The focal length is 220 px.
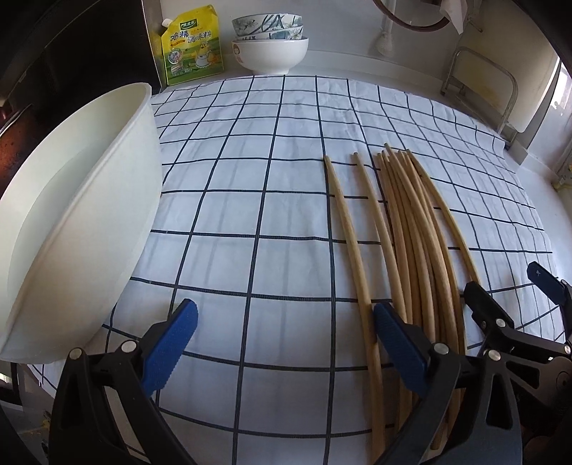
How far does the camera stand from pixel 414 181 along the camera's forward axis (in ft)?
0.521

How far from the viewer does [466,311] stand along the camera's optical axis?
0.109 meters

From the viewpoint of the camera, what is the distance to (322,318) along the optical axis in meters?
0.112

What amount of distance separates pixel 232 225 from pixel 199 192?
0.045 metres

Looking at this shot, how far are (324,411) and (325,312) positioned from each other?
5.6cm

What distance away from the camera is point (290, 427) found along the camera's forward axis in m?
0.081

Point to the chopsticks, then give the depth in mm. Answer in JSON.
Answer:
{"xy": [421, 250], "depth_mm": 124}

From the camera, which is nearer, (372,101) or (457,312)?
(457,312)

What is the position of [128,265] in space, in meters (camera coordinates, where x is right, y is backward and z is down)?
(-0.096, -0.109, 0.016)

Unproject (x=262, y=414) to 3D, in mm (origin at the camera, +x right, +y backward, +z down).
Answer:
(-12, -85, 88)

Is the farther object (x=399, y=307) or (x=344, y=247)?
(x=344, y=247)

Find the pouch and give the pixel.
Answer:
(191, 45)

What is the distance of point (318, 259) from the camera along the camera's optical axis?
131 millimetres

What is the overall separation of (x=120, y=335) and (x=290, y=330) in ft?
0.360

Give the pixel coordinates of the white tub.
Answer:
(82, 214)

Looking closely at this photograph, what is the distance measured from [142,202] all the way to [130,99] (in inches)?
5.47

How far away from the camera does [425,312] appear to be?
0.105m

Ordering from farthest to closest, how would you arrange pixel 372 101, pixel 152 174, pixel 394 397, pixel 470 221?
pixel 372 101, pixel 470 221, pixel 152 174, pixel 394 397

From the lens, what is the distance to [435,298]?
0.111m

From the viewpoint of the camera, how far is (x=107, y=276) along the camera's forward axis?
0.290 ft
